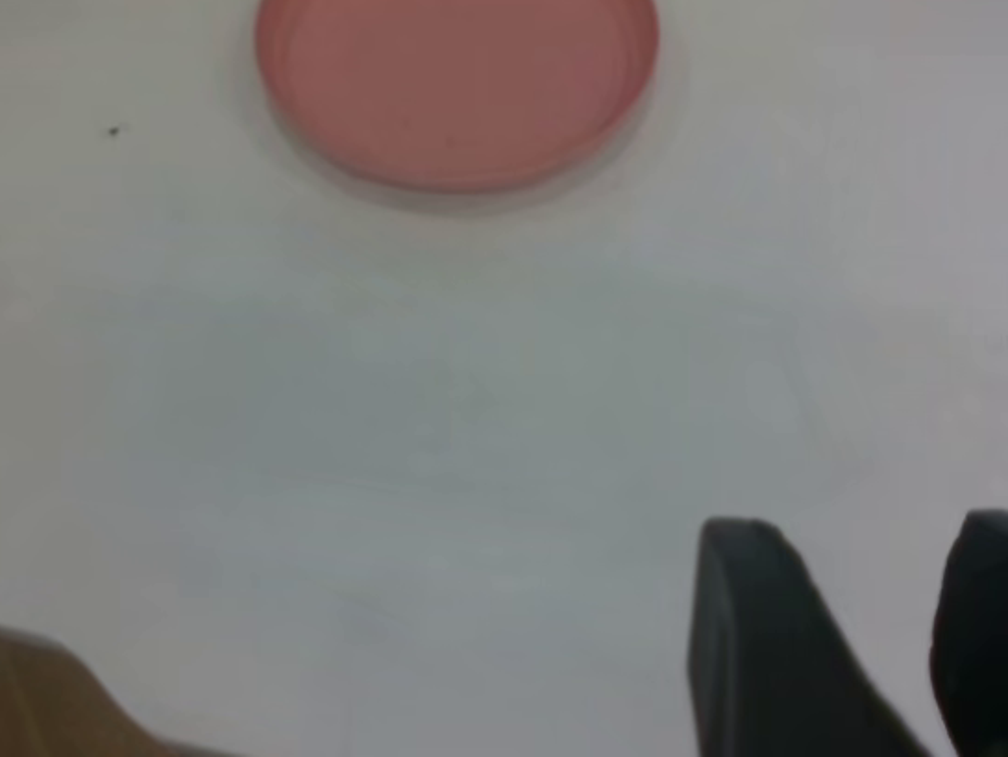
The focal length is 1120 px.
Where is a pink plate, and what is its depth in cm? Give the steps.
Pixel: (459, 39)
Endpoints: (258, 41), (657, 41)
Size in pixels = 657 - 258 = 399 px
Actual size ≈ 20.3 cm
Distance = focal length × actual size / size in pixels = 1120 × 20.3 / 399 = 57.0 cm
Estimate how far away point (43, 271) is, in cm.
52.7
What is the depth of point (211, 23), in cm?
60.8
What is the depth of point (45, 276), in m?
0.525
